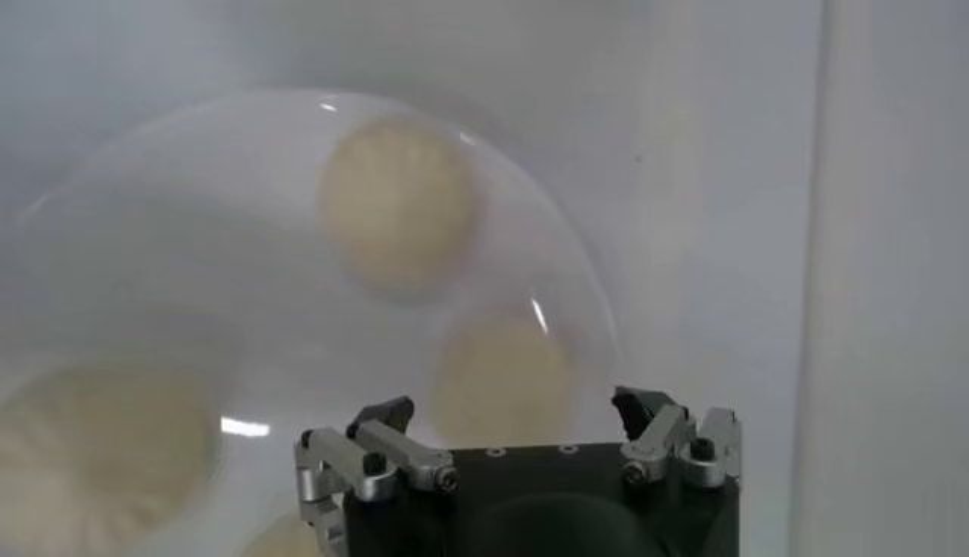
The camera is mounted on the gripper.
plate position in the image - [182, 242]
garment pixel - Not visible
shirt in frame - No
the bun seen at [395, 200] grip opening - 3 inches
